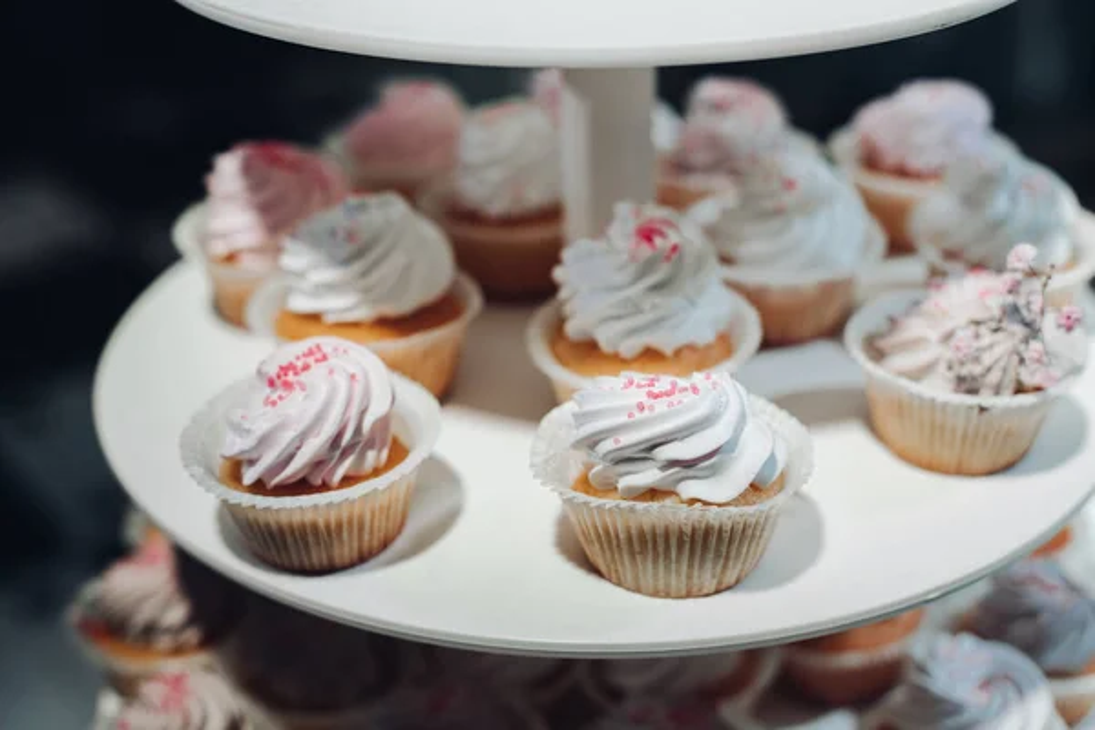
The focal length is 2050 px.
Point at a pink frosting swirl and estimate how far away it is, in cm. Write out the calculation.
Position in the image: (314, 415)
Endpoints: (225, 457), (389, 373)
Span in the image = √((389 - 225)² + (457 - 373)²) = 184 px
Physical span ≈ 4.8 cm
Depth = focal length · physical span / span in the image = 2050 · 4.8 / 184 = 53.5 cm
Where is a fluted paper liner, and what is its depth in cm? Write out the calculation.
Position in the image: (670, 528)
Endpoints: (535, 477), (776, 521)
Span in the image = √((776 - 535)² + (521 - 477)²) = 245 px
Physical span ≈ 6.2 cm
Depth = focal length · physical span / span in the image = 2050 · 6.2 / 245 = 51.9 cm
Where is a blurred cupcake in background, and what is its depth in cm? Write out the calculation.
Position in the image: (641, 305)
Endpoints: (530, 325), (738, 294)
Span in the image = √((738 - 530)² + (325 - 294)²) = 210 px
Physical span ≈ 5.9 cm
Depth = focal length · physical span / span in the image = 2050 · 5.9 / 210 = 57.6 cm
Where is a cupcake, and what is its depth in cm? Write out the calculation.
Position in the image: (672, 479)
Endpoints: (533, 460), (796, 490)
Span in the image = √((796 - 533)² + (490 - 460)²) = 265 px
Physical span ≈ 6.7 cm
Depth = focal length · physical span / span in the image = 2050 · 6.7 / 265 = 51.8 cm
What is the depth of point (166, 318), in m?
0.673
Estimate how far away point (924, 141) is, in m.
0.722
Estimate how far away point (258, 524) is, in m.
0.535
